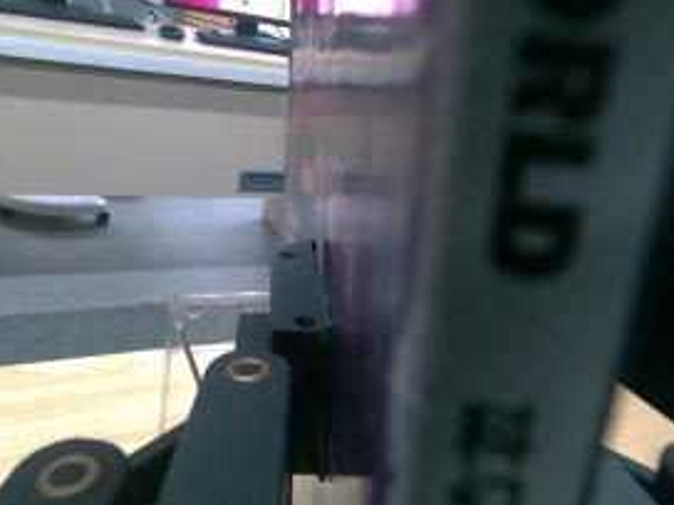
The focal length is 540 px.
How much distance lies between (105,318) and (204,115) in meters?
0.63

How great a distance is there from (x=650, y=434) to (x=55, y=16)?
5.025 ft

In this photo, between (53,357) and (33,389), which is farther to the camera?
(53,357)

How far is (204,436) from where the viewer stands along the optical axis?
0.06 m

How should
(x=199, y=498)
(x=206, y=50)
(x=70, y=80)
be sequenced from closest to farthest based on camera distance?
(x=199, y=498) < (x=70, y=80) < (x=206, y=50)

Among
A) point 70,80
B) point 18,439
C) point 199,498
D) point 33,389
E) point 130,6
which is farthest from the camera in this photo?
point 130,6

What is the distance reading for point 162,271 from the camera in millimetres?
1746

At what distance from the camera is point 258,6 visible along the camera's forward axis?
5.377 ft

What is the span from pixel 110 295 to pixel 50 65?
671 mm

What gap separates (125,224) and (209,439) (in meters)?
2.08

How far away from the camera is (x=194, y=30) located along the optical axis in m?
1.59

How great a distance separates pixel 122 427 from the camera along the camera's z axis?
403 millimetres

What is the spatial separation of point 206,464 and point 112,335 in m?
1.48

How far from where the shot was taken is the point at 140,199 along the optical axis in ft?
7.21

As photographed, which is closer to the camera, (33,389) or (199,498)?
(199,498)

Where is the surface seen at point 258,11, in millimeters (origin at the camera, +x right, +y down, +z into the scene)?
(-243, -747, 1644)

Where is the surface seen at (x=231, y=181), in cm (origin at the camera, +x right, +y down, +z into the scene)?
(-31.8, -21.2, 159.4)

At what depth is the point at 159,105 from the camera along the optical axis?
54.34 inches

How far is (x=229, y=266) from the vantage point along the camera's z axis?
1884mm

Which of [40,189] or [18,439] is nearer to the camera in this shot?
[18,439]

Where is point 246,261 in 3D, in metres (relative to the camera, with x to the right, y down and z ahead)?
(-0.333, 0.031, 1.939)

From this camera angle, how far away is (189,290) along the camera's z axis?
1.68m

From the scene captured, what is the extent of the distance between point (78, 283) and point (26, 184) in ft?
1.24
